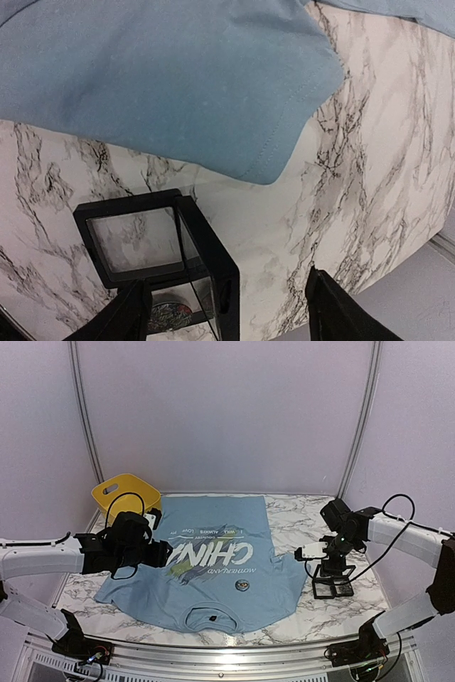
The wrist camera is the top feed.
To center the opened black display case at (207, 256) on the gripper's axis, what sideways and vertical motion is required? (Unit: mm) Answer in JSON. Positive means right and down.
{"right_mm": -7, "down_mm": -16}
